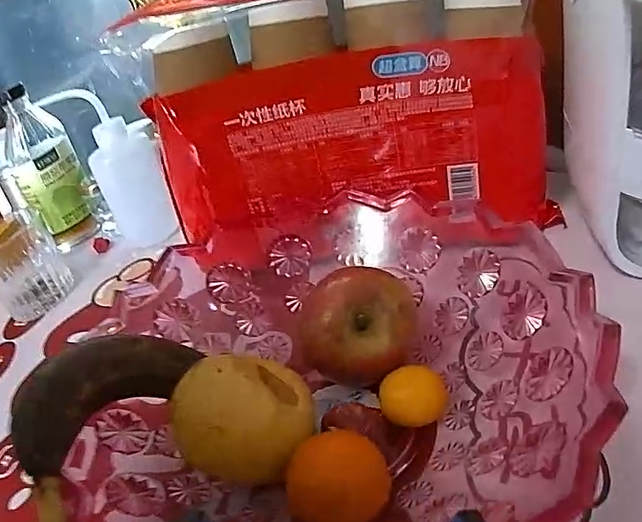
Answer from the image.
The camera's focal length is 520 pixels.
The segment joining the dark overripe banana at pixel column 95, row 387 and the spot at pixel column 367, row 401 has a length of 15 cm.
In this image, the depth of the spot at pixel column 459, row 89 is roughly 32 cm.
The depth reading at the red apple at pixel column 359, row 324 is 26 cm.
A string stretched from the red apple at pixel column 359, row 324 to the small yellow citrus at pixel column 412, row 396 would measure 5 cm.
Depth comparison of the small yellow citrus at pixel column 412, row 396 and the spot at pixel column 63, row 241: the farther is the spot at pixel column 63, row 241.
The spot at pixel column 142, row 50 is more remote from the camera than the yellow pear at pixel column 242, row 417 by 12 cm.
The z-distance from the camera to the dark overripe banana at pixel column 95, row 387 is 22 cm.
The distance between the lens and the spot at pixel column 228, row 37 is 33 cm.
